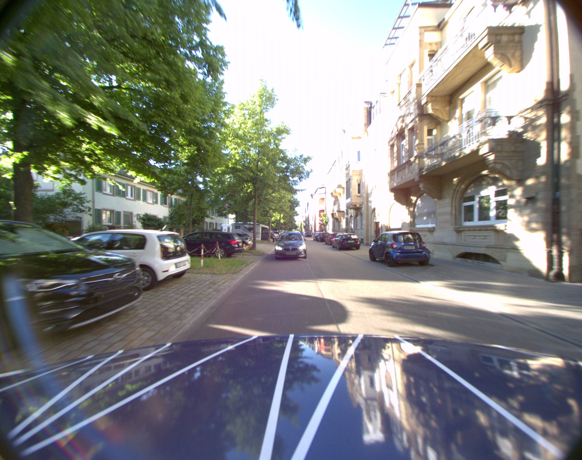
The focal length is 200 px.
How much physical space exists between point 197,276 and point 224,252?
4009 mm

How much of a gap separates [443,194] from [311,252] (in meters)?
9.52

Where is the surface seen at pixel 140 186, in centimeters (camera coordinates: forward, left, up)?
(2167, 1606, 484)

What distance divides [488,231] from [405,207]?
570 centimetres

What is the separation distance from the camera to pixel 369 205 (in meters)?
21.0

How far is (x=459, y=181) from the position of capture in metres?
9.14

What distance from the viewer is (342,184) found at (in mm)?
31607

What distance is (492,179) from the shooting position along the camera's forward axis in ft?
25.9

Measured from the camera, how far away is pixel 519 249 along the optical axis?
6.71 meters

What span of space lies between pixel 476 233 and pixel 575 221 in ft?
8.61

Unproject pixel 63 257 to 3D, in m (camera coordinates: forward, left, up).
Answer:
(3.64, 4.07, -0.45)

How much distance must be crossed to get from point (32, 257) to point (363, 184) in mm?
22502

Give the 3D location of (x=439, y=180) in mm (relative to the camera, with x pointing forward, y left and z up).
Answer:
(10148, -7332, 2580)

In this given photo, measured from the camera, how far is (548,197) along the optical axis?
6.03m

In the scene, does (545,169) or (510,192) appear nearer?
(545,169)

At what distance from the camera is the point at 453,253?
938 centimetres

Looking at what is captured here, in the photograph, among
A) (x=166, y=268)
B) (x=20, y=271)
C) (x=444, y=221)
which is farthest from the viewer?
(x=444, y=221)

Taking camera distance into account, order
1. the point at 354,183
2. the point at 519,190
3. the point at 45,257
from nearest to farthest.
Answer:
the point at 45,257 → the point at 519,190 → the point at 354,183

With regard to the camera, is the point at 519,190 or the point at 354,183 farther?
the point at 354,183

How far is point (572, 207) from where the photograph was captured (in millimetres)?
5696

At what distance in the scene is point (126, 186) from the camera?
65.3 ft

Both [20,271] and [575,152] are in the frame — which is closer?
[20,271]

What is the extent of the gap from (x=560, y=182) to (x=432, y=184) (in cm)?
445
